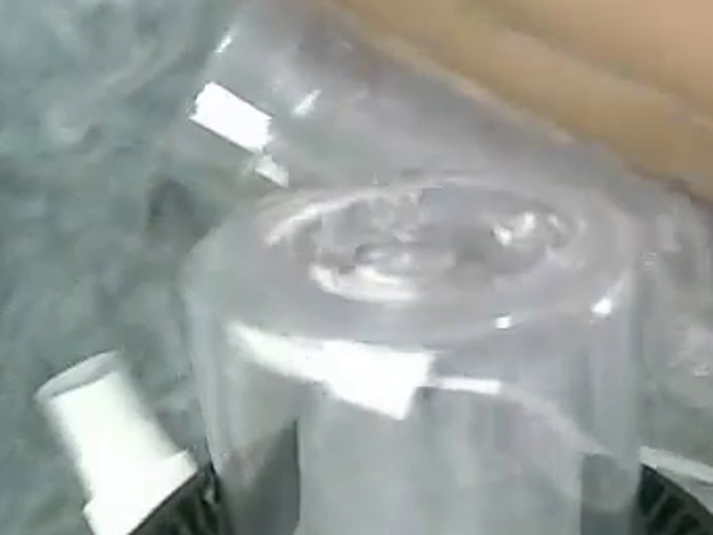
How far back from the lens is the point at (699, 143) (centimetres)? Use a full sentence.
Measured from the camera, the point at (699, 143) is 16.1 centimetres away.
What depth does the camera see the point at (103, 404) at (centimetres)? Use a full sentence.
The point at (103, 404) lies at roughly 20.6 centimetres from the camera.
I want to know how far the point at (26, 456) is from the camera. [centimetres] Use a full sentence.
Looking through the camera, the point at (26, 456) is about 21.0 centimetres away.
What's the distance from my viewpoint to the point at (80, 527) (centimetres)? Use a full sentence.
The point at (80, 527) is at a depth of 20.8 centimetres.
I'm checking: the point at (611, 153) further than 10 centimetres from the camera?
yes
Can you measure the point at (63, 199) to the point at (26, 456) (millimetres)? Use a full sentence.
The point at (63, 199) and the point at (26, 456) sit about 56 millimetres from each other.
